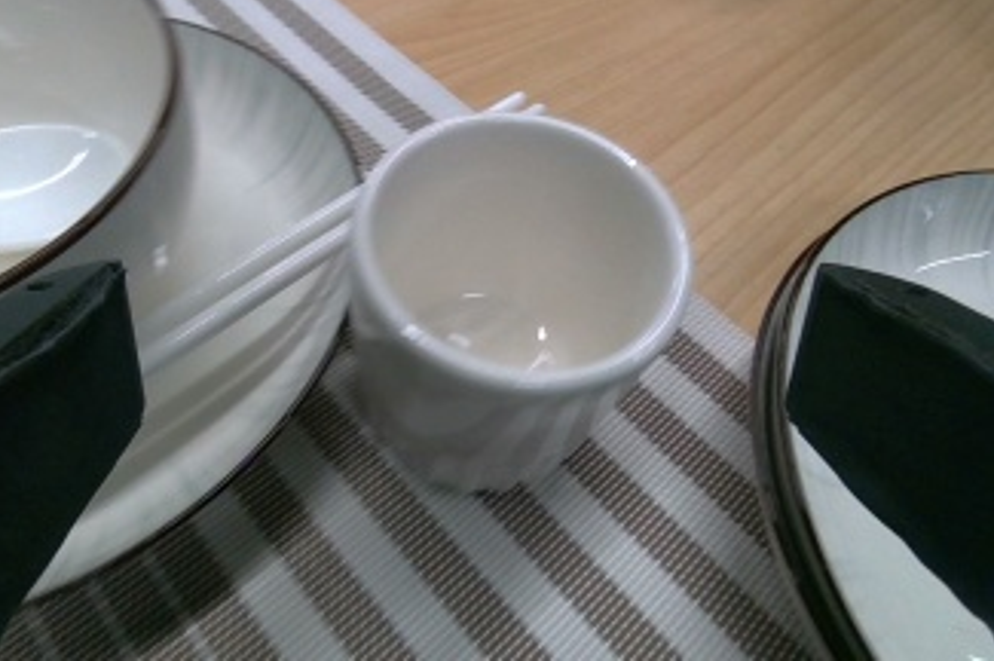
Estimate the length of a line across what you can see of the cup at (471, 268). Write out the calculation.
Actual span: about 6.0 cm
Endpoints: (367, 175), (615, 397)
Apparent span = sqrt((615 - 367)^2 + (397 - 175)^2) = 333 px
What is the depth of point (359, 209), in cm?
12.2
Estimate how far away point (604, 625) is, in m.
0.149
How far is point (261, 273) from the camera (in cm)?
15.5
